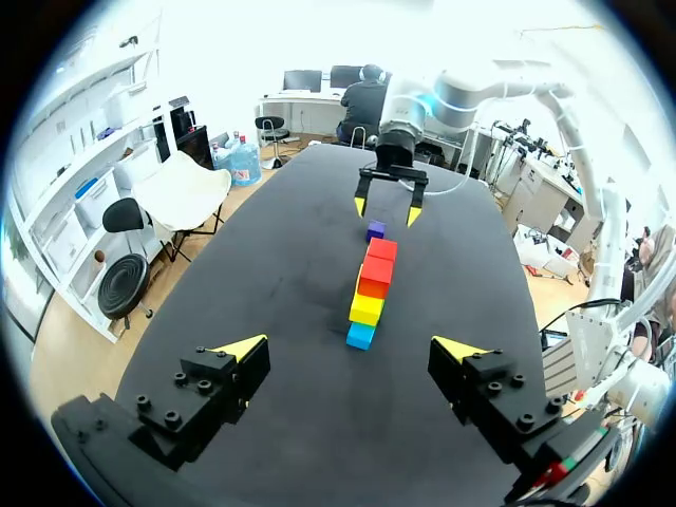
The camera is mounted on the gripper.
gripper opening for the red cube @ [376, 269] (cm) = 3.0
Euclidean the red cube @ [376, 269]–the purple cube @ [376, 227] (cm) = 21.0
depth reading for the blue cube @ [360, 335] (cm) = 26.4
